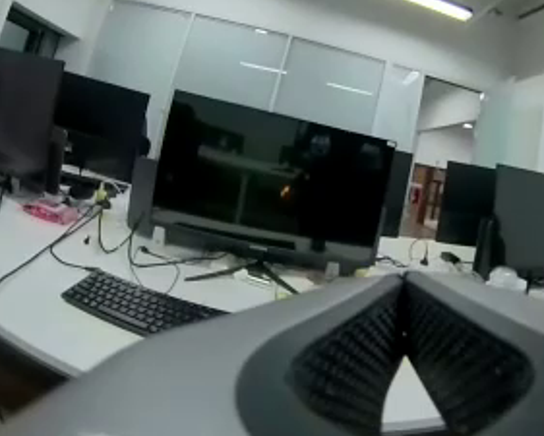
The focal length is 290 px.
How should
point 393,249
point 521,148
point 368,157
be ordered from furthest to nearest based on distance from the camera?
point 521,148, point 393,249, point 368,157

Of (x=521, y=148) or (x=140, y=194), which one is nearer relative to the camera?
(x=140, y=194)

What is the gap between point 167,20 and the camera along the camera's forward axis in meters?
2.95

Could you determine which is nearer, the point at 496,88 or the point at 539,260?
the point at 539,260

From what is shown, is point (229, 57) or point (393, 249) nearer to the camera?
point (393, 249)

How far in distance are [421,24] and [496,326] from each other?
12.109 feet

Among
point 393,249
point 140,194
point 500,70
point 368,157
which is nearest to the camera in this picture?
point 368,157

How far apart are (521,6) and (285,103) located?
3.33m

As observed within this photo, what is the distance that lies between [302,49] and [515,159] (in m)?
2.67

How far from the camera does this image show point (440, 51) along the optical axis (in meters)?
2.60

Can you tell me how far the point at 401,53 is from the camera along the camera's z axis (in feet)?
8.79

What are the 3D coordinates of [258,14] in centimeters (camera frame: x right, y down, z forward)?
(-30.0, -214.4, 279.3)

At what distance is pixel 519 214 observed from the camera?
73.3 centimetres

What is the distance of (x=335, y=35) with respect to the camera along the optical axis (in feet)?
8.97

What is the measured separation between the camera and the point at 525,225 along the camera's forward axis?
29.02 inches

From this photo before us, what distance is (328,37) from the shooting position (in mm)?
2750

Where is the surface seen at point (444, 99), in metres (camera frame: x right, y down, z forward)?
(2.070, -1.421, 2.951)

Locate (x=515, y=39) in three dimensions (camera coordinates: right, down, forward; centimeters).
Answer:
(301.5, -222.5, 234.8)

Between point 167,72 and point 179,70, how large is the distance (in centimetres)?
13.7

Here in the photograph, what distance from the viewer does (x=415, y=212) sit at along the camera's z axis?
3382mm

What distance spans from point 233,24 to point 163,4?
2.918 ft

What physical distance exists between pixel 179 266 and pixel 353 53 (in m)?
2.88

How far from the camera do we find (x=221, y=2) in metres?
2.82
